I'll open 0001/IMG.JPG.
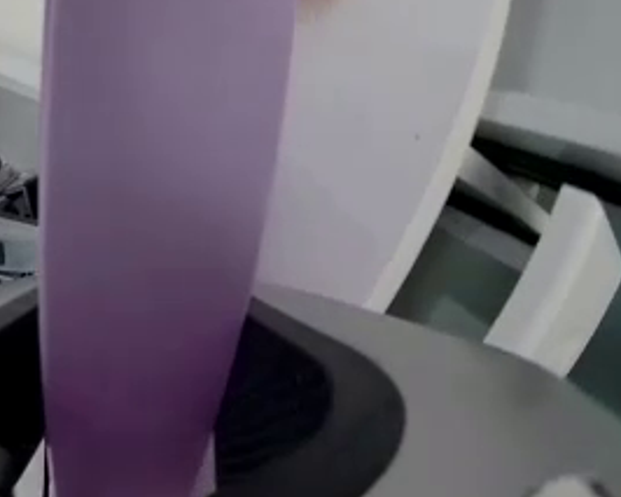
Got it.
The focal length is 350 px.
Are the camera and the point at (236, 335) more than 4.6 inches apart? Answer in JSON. {"value": false}
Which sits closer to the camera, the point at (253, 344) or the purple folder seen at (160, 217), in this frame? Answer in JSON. {"value": "purple folder seen at (160, 217)"}
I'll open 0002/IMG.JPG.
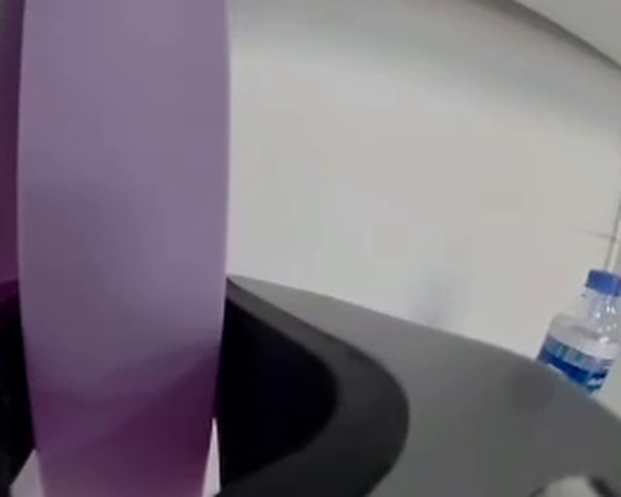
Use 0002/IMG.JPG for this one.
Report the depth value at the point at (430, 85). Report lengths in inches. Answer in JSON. {"value_in": 15}
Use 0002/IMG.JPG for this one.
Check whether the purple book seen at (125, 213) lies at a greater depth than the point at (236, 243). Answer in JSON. {"value": false}
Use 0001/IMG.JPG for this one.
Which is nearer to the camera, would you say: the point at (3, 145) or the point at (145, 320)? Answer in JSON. {"value": "point at (145, 320)"}
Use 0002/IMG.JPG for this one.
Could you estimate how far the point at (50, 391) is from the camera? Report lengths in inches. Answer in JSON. {"value_in": 3}
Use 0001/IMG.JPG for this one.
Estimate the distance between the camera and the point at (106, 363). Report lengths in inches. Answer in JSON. {"value_in": 3}
